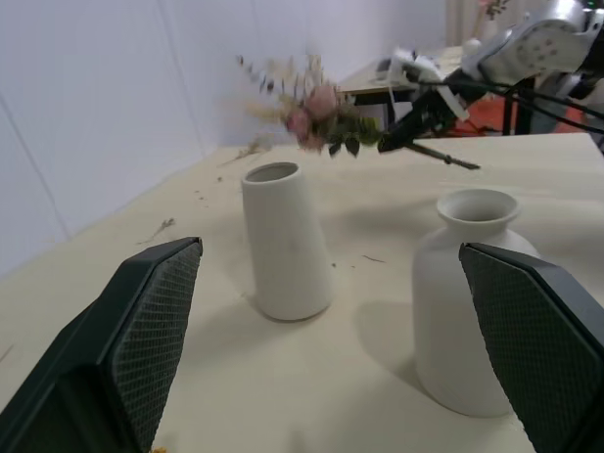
Does the spot at pixel (586, 332) or the spot at pixel (279, 242) sit farther from the camera?
spot at pixel (279, 242)
Does the spot at pixel (416, 363) or the spot at pixel (92, 227) sit farther from the camera?
spot at pixel (92, 227)
Does the spot at pixel (441, 203) or the spot at pixel (583, 12) sit farther from the camera?
spot at pixel (583, 12)
